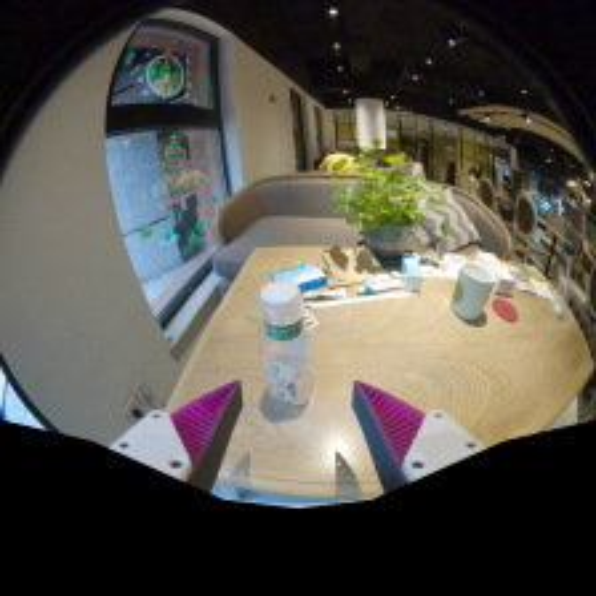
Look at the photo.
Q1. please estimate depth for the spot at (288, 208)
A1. Roughly 154.2 centimeters.

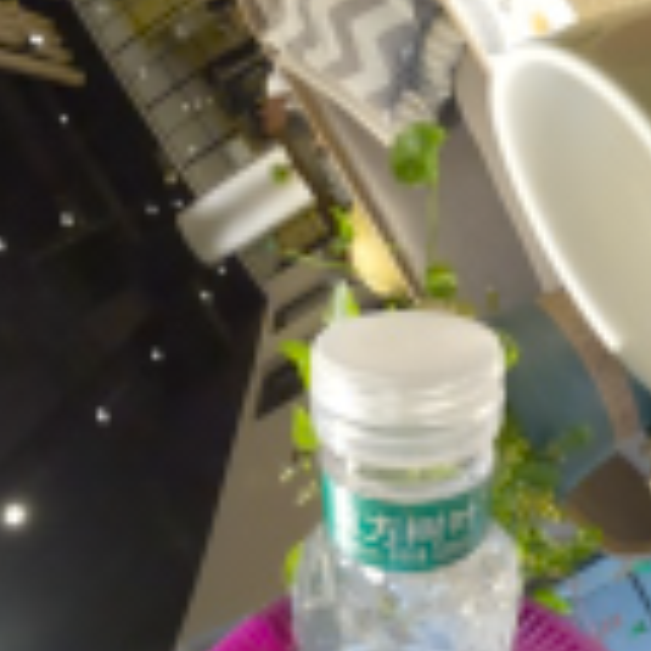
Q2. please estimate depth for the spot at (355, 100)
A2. Roughly 112.1 centimeters.

